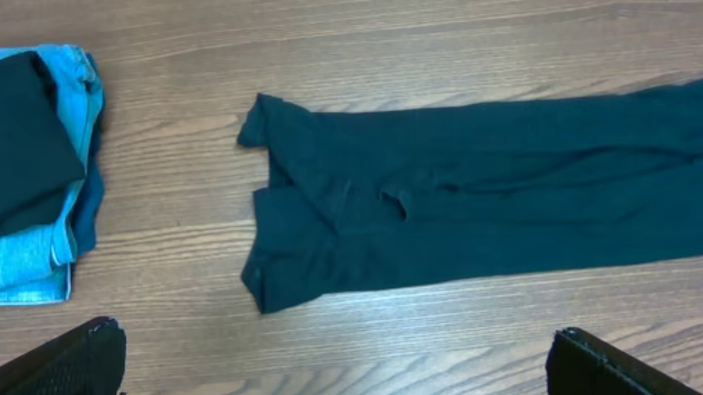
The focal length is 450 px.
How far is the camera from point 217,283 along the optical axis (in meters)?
0.473

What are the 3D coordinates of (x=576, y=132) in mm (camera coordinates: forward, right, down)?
(517, 256, -75)

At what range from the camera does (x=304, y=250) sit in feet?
1.553

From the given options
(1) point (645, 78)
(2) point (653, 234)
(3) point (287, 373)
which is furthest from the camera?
(1) point (645, 78)

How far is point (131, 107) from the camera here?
50.5cm

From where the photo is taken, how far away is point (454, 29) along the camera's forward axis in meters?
0.548

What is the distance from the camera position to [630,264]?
19.70 inches

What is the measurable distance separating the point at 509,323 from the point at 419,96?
0.270 metres

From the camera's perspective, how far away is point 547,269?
493mm

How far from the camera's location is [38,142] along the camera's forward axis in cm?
37.8

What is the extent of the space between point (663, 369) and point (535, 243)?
183 mm

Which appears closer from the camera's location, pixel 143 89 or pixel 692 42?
pixel 143 89

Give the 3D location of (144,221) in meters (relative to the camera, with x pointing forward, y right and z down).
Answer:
(0.481, -0.223, 0.025)

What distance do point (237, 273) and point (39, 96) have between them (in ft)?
0.804

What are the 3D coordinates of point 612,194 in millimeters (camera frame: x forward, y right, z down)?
(508, 291, -3)

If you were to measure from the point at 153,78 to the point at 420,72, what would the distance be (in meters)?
0.314

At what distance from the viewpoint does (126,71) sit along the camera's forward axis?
514 millimetres

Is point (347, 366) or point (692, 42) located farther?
point (692, 42)

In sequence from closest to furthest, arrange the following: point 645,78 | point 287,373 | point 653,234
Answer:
point 287,373 < point 653,234 < point 645,78

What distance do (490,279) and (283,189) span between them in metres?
0.242

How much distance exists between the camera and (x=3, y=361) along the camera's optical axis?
446 mm

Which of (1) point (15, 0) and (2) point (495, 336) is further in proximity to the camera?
(1) point (15, 0)

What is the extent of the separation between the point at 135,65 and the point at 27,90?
0.521 feet
